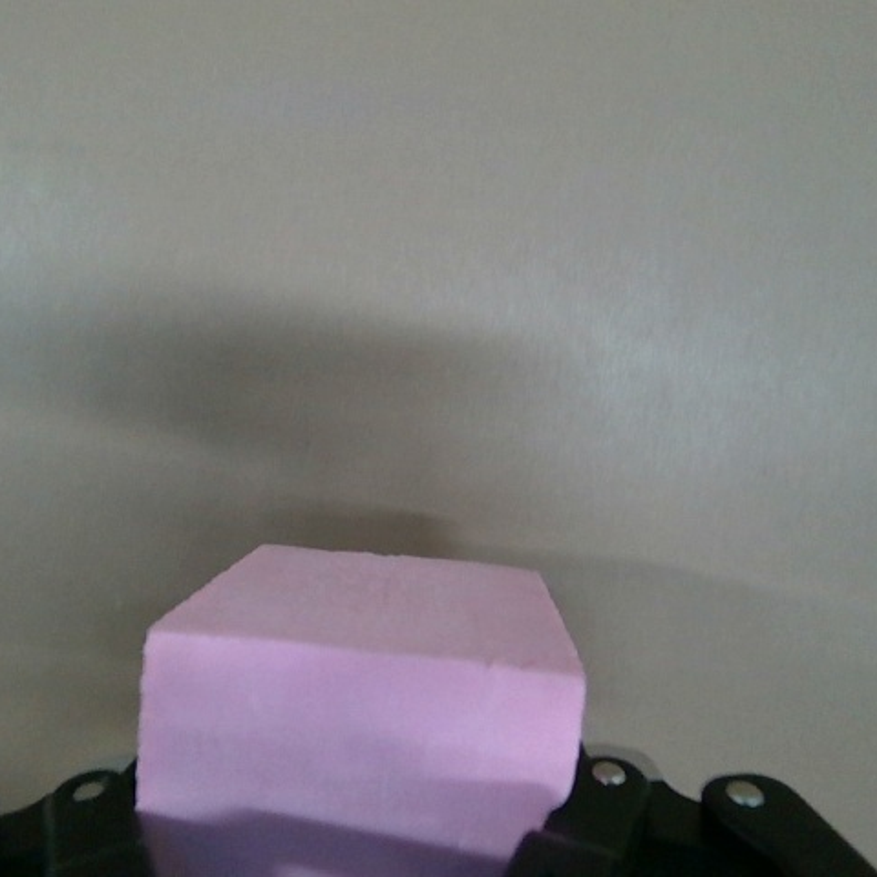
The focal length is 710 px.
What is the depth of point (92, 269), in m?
0.204
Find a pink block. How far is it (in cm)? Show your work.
Pixel: (357, 713)
Opposite edges: (141, 711), (581, 711)
Apparent size = 581 - 141 = 440 px
True size: about 6.5 cm
Distance from the camera = focal length * true size / apparent size = 710 * 6.5 / 440 = 10.5 cm
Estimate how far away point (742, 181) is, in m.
0.193
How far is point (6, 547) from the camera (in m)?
0.215
